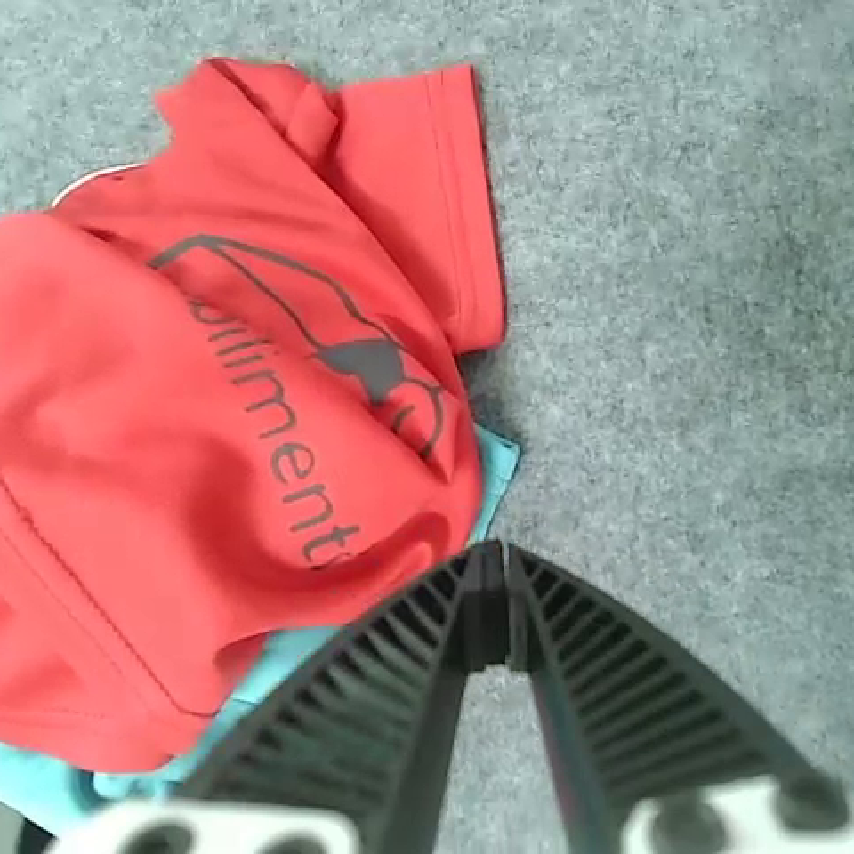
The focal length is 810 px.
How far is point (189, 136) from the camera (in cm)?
24.0
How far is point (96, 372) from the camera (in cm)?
20.2
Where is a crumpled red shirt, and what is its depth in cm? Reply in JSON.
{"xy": [214, 427], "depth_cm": 20.4}
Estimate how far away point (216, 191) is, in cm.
23.3
